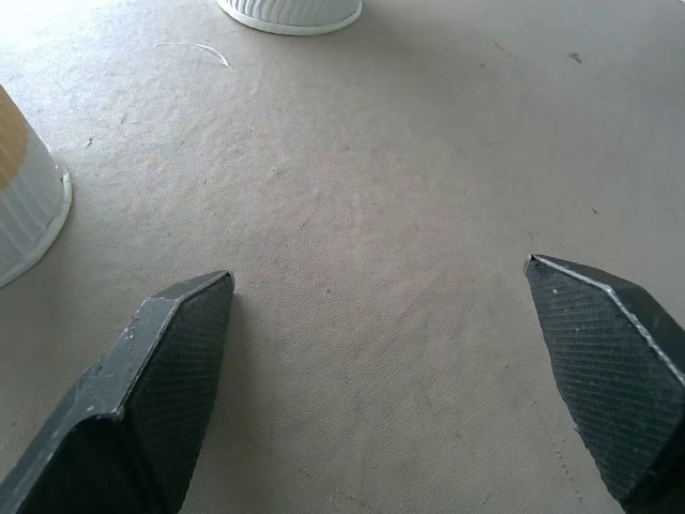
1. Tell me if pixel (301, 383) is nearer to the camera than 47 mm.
No
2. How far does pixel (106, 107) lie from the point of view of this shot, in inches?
Its depth is about 5.1 in.
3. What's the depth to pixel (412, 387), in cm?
9.7 cm or so.
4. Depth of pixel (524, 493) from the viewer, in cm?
Depth: 8.7 cm.
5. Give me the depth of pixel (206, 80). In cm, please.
About 14.5 cm.
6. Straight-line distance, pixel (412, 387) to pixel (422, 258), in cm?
Best guess: 3.6 cm.
